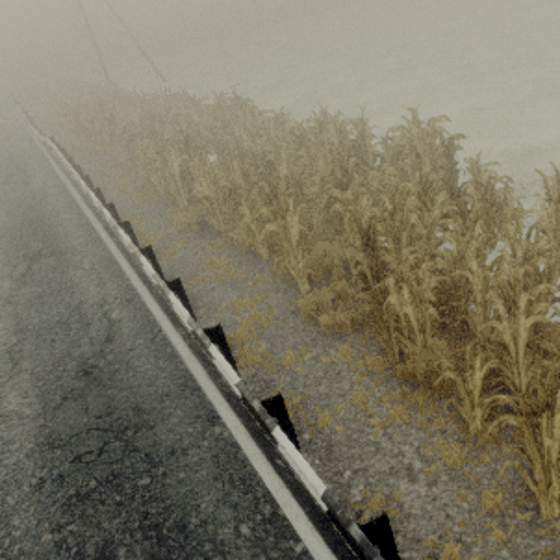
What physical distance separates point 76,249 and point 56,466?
8.12m

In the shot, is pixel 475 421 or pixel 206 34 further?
pixel 206 34

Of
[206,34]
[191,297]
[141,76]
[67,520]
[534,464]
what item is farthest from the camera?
[206,34]

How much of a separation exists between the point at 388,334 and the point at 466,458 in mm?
1964

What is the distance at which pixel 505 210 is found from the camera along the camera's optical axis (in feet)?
33.3

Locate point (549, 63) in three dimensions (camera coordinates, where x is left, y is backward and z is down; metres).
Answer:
(-10.52, -21.92, -8.43)

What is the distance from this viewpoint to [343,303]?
379 inches

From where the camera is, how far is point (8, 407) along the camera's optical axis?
9.33 meters

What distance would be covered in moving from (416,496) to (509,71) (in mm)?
20971

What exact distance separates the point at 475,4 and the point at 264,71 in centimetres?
1681

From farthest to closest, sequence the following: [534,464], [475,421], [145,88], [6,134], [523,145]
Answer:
[145,88]
[6,134]
[523,145]
[475,421]
[534,464]

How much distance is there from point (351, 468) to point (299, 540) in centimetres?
109

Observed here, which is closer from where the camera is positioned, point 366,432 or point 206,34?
point 366,432

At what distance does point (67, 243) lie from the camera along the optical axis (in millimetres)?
15517

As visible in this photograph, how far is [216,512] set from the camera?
21.2 ft

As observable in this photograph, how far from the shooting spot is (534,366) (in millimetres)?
6230

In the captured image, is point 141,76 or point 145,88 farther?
point 141,76

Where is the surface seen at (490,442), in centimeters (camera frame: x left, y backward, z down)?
(-231, -639, 175)

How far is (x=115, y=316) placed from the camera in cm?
1117

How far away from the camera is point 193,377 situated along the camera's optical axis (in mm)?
8810

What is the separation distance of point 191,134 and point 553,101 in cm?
1111

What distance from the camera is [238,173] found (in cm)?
1347

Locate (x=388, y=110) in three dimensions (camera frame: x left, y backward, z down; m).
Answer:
(-4.15, -21.85, -6.45)
